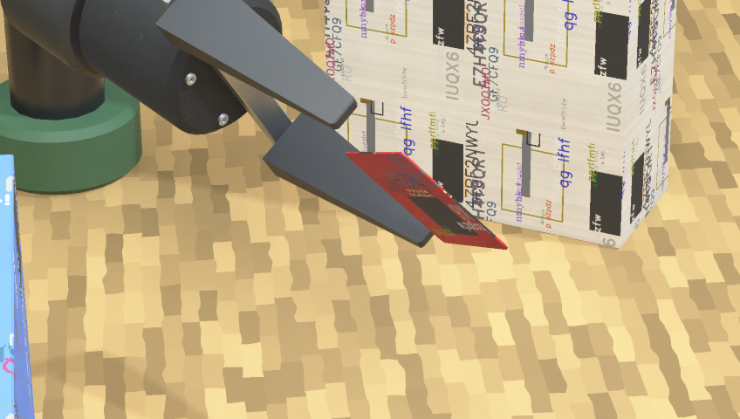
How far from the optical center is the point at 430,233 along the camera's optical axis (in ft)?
3.50

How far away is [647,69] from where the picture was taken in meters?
1.26

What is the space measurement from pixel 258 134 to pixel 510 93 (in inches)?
6.91

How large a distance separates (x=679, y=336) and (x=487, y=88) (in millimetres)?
155

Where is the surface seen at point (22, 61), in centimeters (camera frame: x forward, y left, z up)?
(131.5, 17.1, 7.3)

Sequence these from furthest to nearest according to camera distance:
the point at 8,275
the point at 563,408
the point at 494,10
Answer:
the point at 494,10, the point at 563,408, the point at 8,275

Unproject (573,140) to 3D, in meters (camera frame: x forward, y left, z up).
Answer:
(1.259, -0.096, 0.033)

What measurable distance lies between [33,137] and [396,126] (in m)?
0.18

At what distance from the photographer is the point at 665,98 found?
129.3 cm

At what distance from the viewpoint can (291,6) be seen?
5.022ft

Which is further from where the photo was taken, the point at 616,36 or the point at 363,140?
the point at 363,140

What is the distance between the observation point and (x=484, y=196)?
1.29 m

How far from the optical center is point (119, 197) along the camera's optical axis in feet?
4.35

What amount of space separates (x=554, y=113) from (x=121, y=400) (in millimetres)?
252

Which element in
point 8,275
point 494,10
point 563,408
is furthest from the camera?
point 494,10

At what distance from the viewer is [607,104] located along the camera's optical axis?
4.076ft

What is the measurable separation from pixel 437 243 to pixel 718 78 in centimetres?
23.9

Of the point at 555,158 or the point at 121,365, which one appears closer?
the point at 121,365

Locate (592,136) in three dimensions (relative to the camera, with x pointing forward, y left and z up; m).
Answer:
(1.254, -0.104, 0.034)

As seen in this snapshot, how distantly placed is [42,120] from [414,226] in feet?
1.04

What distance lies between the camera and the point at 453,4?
4.118ft

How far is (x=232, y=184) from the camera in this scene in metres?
1.34

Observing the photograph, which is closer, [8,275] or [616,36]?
[8,275]
